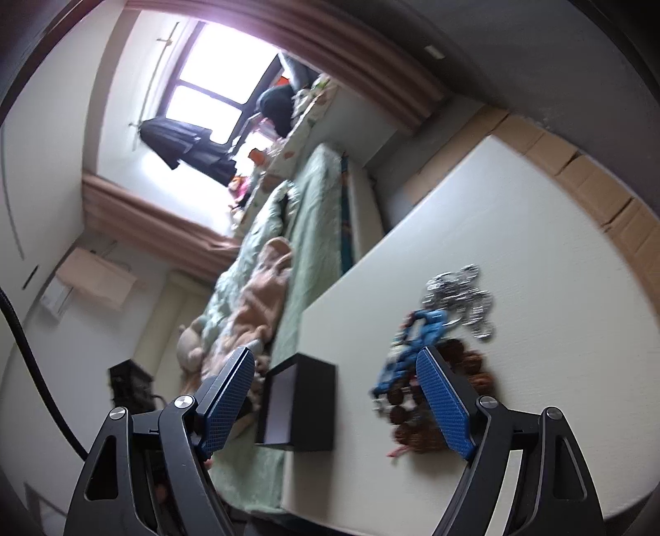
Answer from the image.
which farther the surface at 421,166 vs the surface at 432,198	The surface at 421,166
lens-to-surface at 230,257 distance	7.1 ft
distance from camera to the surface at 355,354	1.0 ft
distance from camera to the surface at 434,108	4.0 ft
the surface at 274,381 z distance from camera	1.2 ft
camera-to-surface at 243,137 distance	5.2 ft
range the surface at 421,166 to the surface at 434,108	1.6 ft
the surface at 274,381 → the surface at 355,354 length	0.5 ft
